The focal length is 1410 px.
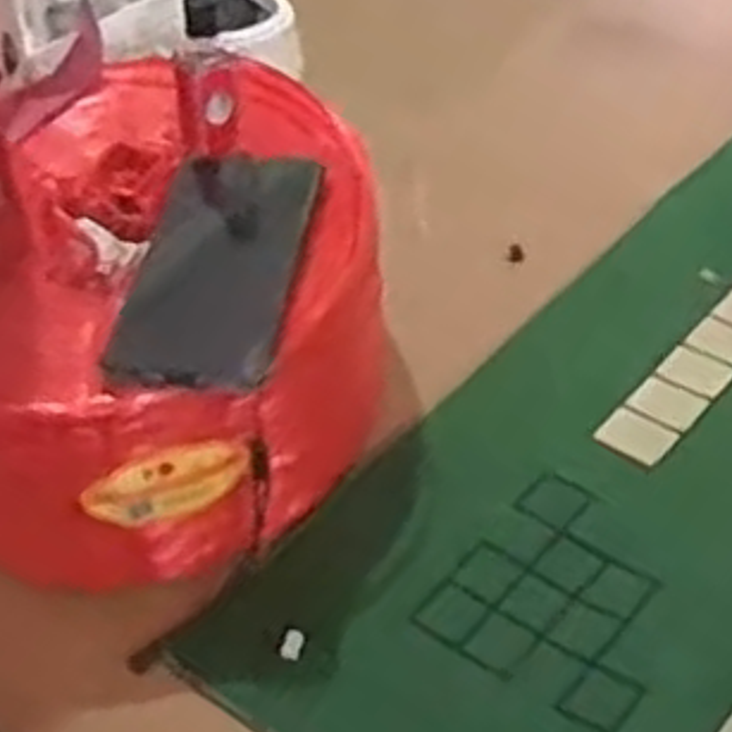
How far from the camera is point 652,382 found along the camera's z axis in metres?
0.787

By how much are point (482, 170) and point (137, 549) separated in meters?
0.373

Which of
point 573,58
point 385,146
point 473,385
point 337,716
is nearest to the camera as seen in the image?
point 337,716

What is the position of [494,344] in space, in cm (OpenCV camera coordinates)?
(7.6, -1.3, 83.1)

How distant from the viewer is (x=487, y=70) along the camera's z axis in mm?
1005

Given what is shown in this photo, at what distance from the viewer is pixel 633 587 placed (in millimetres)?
673

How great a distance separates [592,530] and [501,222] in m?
0.256

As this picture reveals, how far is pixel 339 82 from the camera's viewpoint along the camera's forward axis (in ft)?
3.147

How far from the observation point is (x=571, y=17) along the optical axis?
106.7cm

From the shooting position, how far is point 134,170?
2.546 feet

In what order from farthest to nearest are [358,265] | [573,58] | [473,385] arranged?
[573,58] > [473,385] > [358,265]

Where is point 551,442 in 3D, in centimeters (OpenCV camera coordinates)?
(10.1, 4.1, 76.2)

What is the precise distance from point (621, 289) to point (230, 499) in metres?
0.304

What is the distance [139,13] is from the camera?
894 millimetres

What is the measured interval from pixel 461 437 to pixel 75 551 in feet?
0.692

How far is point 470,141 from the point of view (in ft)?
3.093

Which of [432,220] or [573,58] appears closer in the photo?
[432,220]

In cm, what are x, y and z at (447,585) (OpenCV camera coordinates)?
(4.0, 10.6, 68.4)

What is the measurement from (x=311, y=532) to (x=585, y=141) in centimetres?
39.1

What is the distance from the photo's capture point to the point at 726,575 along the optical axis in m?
0.666

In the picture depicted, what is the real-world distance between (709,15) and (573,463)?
1.641ft

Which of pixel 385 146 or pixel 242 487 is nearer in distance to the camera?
pixel 242 487

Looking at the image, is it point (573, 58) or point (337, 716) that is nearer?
point (337, 716)
